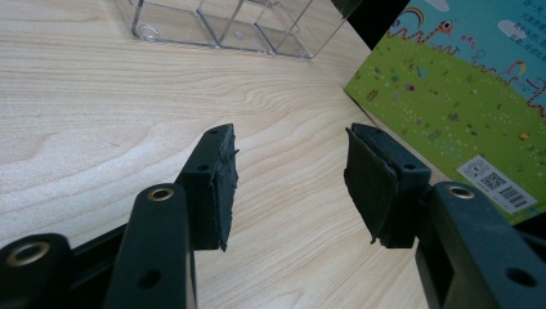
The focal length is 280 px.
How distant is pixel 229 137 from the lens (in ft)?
0.340

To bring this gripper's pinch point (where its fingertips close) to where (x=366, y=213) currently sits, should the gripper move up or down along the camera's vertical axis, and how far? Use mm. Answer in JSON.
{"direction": "down", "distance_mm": 24}

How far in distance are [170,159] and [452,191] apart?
0.488 ft

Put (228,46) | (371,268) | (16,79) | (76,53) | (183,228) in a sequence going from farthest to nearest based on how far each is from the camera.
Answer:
(228,46) > (371,268) > (76,53) > (16,79) > (183,228)

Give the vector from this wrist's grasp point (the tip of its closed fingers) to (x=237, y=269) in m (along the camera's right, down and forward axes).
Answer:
(-0.025, 0.070, 0.050)

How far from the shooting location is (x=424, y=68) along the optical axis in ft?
1.097

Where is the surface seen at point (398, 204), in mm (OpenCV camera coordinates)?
(35, 14, 78)

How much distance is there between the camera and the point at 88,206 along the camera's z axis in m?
0.133

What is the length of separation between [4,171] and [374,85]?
1.205 feet

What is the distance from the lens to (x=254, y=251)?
0.170m

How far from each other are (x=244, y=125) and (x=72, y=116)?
11.5cm

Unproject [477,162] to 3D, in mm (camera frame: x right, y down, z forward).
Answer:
(248, 10, 338)

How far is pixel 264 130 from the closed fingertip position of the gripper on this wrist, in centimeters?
13.3

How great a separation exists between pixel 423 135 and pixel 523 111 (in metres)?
0.100

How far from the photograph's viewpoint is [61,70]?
0.531 feet

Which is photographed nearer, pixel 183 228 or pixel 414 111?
pixel 183 228

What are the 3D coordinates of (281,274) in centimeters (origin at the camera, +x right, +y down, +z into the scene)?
(0.5, 7.4, 17.2)

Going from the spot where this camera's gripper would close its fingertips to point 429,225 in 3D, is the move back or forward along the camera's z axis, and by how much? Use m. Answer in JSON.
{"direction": "back", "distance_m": 0.034}

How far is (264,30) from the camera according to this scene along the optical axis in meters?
0.339

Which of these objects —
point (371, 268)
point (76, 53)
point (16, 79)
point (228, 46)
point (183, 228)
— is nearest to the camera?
point (183, 228)

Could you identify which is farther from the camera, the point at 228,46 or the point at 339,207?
the point at 228,46

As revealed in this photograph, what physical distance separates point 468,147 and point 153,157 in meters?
0.353

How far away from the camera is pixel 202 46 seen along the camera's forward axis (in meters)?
0.254

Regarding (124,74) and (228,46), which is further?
(228,46)

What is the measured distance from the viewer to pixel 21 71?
0.149 metres

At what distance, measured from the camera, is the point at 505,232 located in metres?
0.058

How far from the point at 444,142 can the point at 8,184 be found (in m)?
0.403
